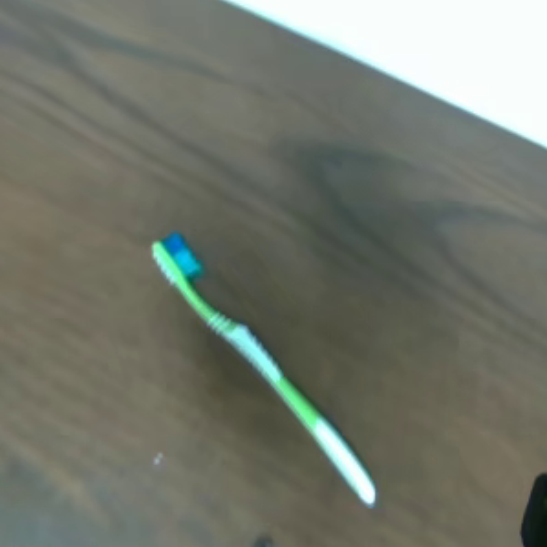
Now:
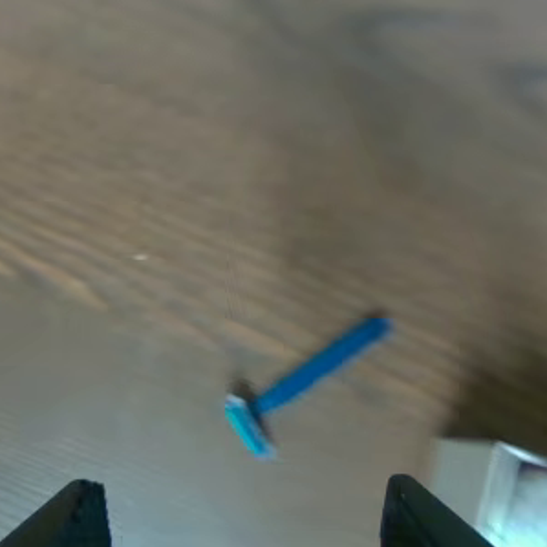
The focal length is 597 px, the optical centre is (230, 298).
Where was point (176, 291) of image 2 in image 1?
[195, 507]
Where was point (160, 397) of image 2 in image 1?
out of view
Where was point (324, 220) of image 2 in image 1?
[375, 436]
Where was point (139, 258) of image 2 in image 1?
[156, 460]
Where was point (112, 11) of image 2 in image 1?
[158, 169]
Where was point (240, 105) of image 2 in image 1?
[288, 289]
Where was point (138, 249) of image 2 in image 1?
[155, 448]
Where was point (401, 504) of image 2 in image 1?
on the gripper
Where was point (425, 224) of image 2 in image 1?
[488, 452]
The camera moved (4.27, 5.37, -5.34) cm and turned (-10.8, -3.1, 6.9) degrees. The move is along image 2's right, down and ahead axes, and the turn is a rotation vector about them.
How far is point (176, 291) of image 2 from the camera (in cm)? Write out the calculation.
Match in image 1: (195, 507)
Lens distortion: small
With the camera's turn undone = (195, 507) rotated by (10.8, 3.1, -6.9) degrees = (246, 388)
Disparity in y = 388 - 291 = 97 px
Pixels from centre = 388 - 298 = 90 px
Depth = (focal length * move down - pixels from centre * move ahead) / disparity = (597 * 5.37 - 90 * (-5.34)) / 97 = (3205.89 - (-480.6)) / 97 = 3686.49 / 97 = 38.0 cm
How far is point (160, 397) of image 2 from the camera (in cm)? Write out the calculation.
Match in image 1: out of view, so can't triangulate
Depth: about 36.3 cm
